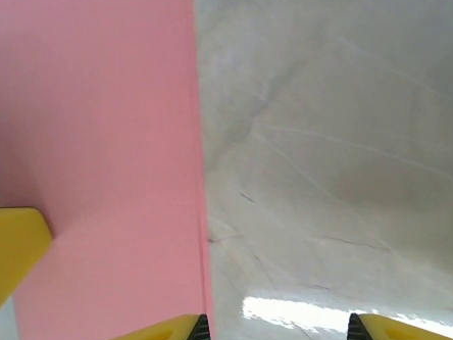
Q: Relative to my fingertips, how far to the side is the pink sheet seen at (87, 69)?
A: I'd say 6.7 centimeters to the left.
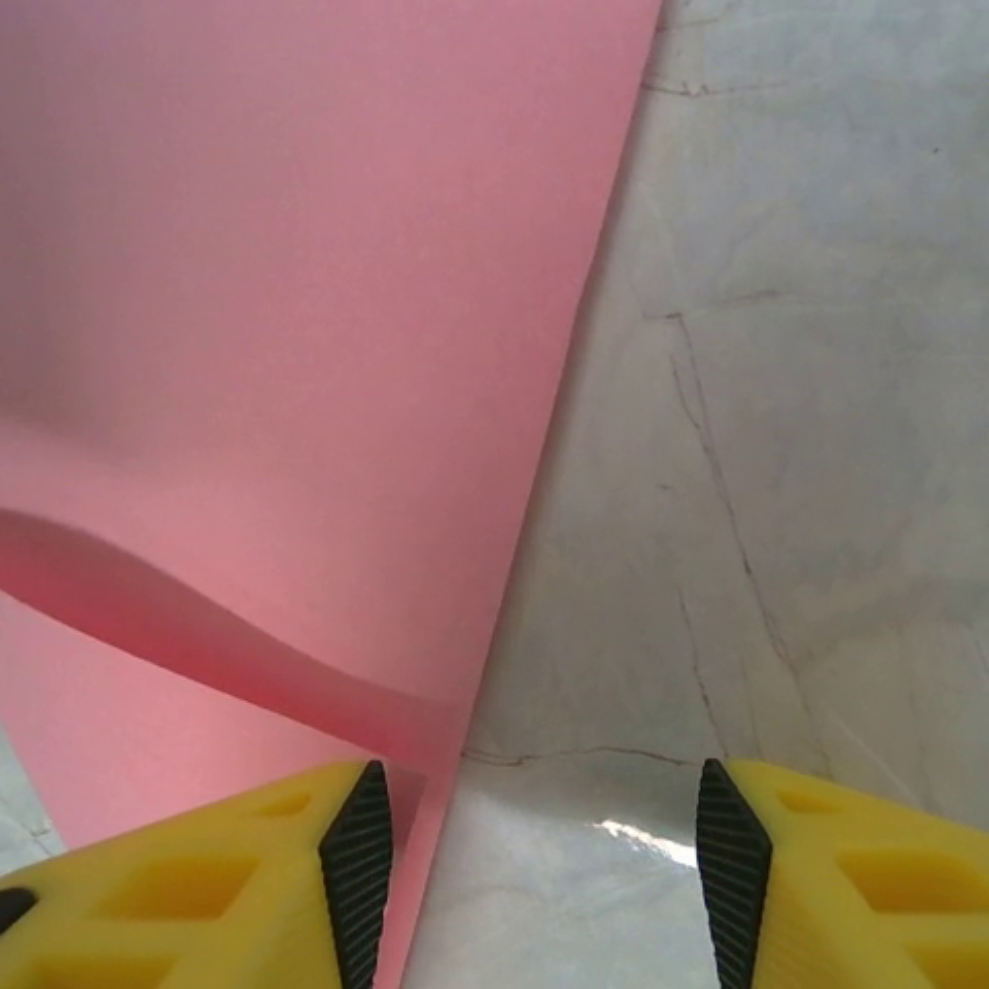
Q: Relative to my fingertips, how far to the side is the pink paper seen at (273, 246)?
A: I'd say 3.4 centimeters to the left.
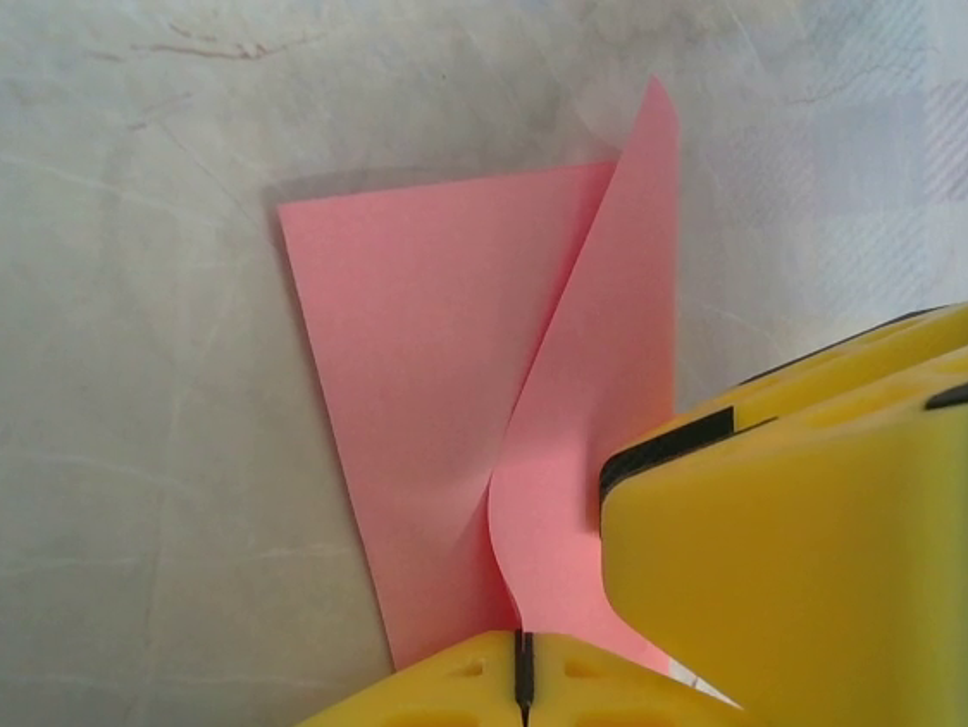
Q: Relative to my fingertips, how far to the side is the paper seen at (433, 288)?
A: I'd say 1.2 centimeters to the left.
